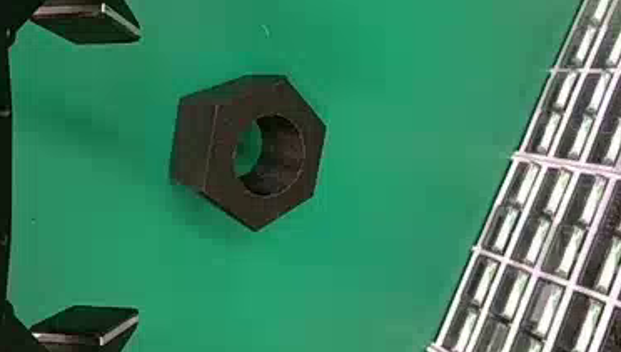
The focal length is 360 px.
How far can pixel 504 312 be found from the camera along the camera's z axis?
1.637 feet

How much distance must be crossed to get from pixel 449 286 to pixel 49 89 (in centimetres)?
54.5

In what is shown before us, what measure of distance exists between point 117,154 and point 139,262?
73 millimetres

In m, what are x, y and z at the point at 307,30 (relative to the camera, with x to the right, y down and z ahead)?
(-0.002, -0.113, 0.280)

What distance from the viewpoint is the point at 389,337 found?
466 millimetres

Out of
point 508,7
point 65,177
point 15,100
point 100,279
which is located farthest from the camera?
point 508,7

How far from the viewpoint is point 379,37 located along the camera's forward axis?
1.088 feet

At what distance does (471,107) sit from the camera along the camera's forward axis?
46.9 cm

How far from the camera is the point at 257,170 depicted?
26.5 centimetres

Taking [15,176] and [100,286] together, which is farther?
[100,286]

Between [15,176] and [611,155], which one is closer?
[15,176]

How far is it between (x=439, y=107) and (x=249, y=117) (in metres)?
0.287

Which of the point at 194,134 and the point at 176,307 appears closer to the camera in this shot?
the point at 194,134

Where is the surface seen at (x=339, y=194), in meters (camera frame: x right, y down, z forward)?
(0.028, 0.017, 0.345)

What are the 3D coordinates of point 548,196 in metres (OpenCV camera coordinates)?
(0.351, 0.030, 0.524)

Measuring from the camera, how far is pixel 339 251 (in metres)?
0.364

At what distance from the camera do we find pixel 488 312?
0.512 meters

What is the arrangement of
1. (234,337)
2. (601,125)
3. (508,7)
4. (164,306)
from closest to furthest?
(164,306) < (234,337) < (508,7) < (601,125)

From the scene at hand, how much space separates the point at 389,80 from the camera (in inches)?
13.95

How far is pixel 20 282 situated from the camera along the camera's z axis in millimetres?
197

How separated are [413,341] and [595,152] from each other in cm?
37.7

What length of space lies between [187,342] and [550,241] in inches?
19.12

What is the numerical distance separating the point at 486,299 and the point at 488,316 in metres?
0.023
